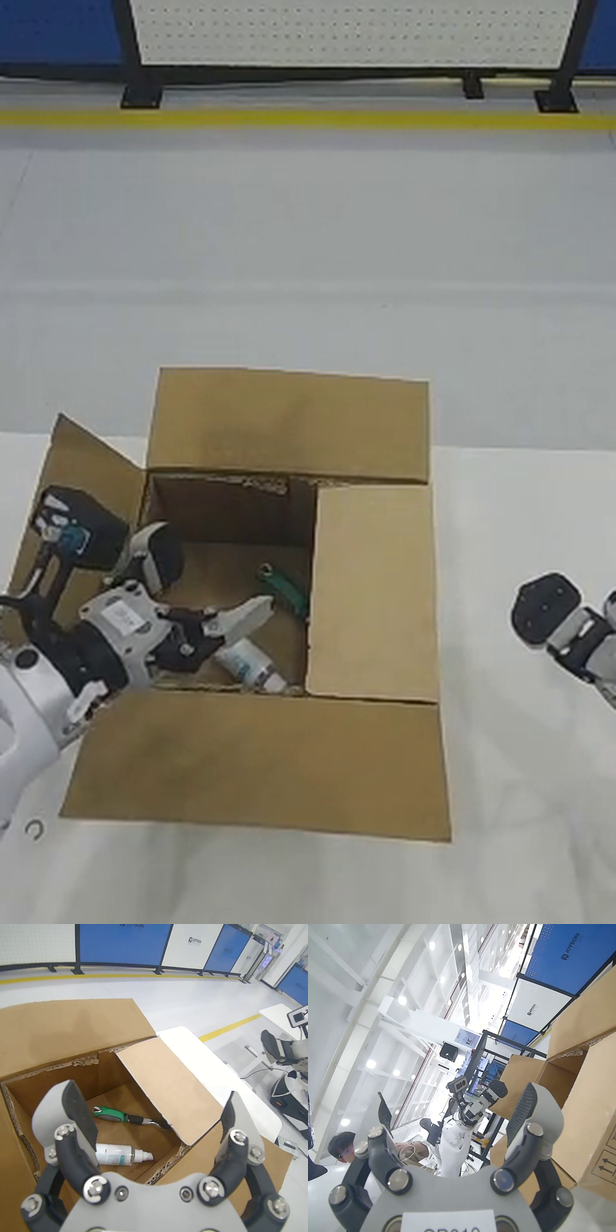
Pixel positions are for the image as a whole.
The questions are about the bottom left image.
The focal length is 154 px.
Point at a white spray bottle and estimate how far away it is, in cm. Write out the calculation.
Location: (119, 1156)
Edges: (123, 1165), (125, 1145)
Apparent span = √((125 − 123)² + (1165 − 1145)²) = 20 px
Physical span ≈ 3.9 cm
Distance from the camera = focal length × physical span / apparent span = 154 × 3.9 / 20 = 30.0 cm
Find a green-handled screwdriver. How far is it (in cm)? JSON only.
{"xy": [114, 1115], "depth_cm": 36.7}
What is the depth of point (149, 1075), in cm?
29.9
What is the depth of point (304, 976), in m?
4.68
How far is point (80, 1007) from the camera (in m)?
0.30
